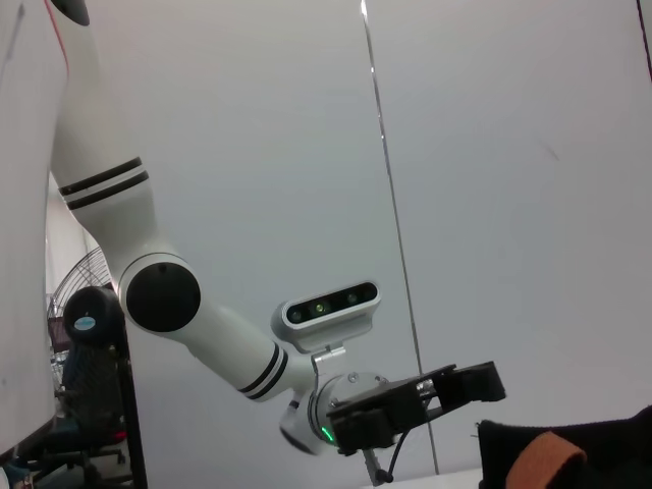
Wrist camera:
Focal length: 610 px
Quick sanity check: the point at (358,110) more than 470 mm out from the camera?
Yes
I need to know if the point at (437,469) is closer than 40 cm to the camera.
No
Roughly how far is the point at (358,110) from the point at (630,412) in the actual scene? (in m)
0.60 m
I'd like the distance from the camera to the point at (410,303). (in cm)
91 cm
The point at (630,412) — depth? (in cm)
92 cm
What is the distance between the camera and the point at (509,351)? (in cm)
92 cm
